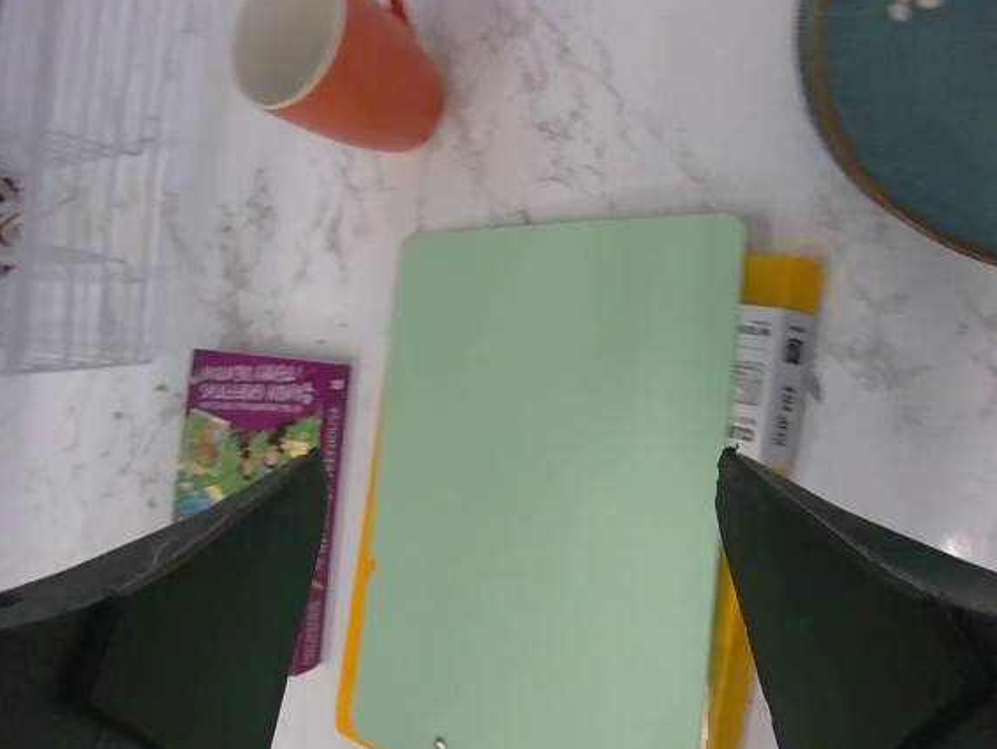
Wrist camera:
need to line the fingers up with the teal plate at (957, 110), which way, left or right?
right
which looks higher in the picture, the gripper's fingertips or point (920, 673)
the gripper's fingertips
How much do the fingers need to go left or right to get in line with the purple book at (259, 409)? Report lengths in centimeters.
17.2 to the left
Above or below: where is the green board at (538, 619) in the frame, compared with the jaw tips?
below
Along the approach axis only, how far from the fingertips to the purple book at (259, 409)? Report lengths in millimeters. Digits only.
194
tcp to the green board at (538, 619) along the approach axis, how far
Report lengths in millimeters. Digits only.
54
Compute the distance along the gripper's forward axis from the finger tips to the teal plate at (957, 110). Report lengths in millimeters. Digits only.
169
